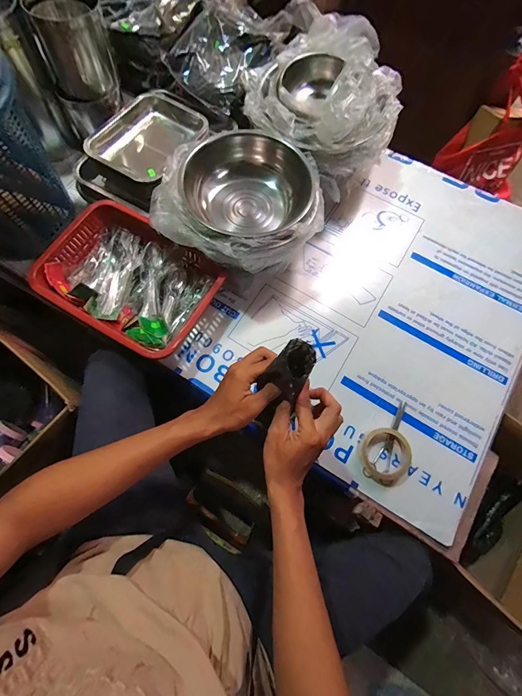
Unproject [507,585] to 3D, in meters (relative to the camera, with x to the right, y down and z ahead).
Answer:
(0.606, 0.583, 0.783)

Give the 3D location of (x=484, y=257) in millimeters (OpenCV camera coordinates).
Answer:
(532, -215, 760)

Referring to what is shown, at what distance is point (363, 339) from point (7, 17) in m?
0.93

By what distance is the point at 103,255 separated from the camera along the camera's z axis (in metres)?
0.72

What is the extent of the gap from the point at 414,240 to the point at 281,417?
60.7 cm

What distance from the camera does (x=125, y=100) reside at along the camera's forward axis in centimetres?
81.4

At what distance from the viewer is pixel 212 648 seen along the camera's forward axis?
1.212 feet

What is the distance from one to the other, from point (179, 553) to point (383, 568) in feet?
1.17

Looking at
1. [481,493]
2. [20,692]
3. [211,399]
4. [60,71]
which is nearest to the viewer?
[20,692]

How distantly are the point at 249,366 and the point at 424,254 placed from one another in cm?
57.5

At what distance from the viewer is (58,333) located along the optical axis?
1.13m

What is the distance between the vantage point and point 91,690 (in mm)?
254

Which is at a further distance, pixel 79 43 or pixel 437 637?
pixel 437 637

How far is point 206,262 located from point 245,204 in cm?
15.2

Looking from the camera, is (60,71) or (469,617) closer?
(60,71)

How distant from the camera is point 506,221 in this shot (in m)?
0.78

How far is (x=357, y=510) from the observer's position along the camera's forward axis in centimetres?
61.3

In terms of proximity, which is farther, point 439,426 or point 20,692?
point 439,426

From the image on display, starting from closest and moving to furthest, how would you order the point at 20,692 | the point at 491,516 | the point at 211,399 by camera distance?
the point at 20,692 → the point at 211,399 → the point at 491,516

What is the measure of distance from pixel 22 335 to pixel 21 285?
1.579ft

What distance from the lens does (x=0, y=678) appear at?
247 mm

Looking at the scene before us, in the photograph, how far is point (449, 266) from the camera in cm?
75.9

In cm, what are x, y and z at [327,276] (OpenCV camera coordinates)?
(15.7, -16.9, 75.3)
